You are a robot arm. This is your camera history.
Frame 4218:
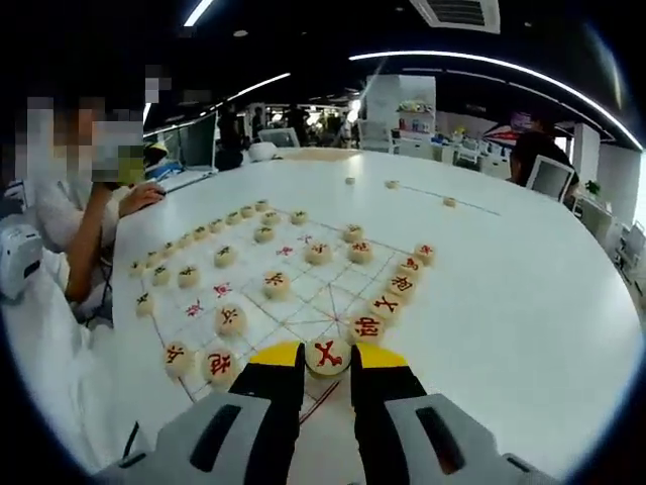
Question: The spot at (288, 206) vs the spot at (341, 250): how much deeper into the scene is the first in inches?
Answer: 5.1 in, approximately.

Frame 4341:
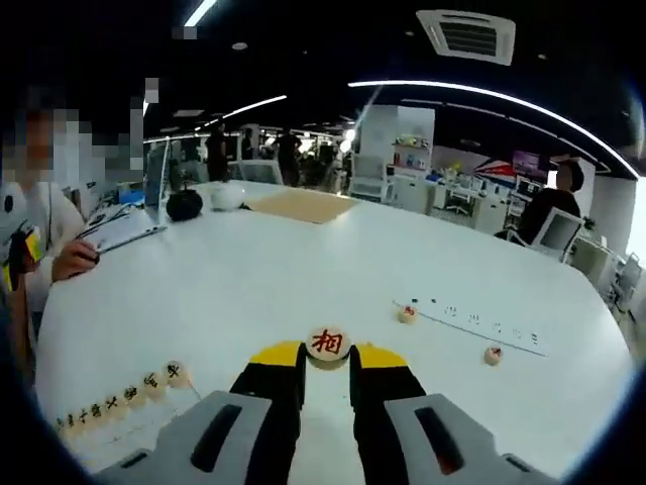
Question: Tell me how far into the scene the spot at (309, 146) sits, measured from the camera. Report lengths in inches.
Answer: That's 184.9 in.

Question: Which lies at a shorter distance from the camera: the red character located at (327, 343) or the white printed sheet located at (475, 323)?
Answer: The red character, by the look of it.

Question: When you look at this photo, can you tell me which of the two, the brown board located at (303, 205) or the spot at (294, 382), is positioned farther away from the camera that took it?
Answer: The brown board located at (303, 205) is more distant.

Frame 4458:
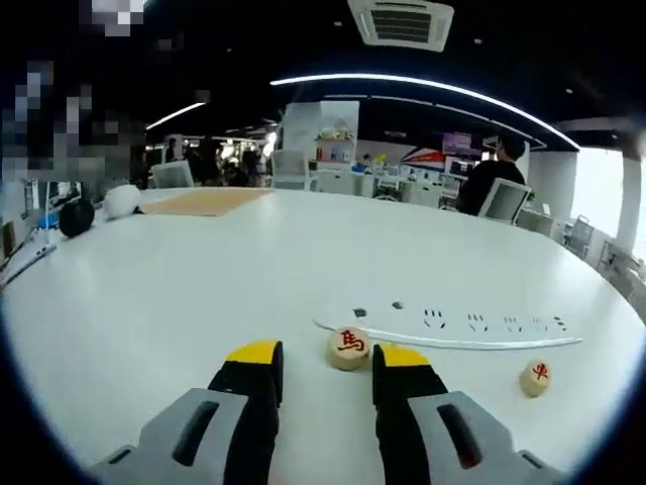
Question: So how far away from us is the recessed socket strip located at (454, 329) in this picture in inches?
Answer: About 5.5 in from the camera.

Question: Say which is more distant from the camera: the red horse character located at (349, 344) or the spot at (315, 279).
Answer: The spot at (315, 279) is further.

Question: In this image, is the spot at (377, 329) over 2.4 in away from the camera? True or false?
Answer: True.

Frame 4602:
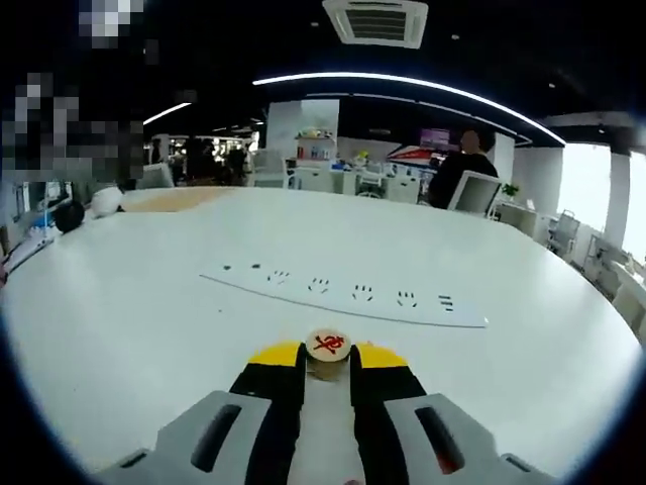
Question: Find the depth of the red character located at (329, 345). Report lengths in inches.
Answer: 4.4 in from the camera.

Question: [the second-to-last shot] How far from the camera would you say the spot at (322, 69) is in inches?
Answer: Maybe 108.8 in.

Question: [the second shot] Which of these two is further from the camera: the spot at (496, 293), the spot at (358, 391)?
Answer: That would be the spot at (496, 293).

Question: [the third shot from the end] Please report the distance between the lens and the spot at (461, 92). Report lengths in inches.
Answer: It's about 110.9 in away.

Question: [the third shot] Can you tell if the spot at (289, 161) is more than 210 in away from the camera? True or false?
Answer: False.

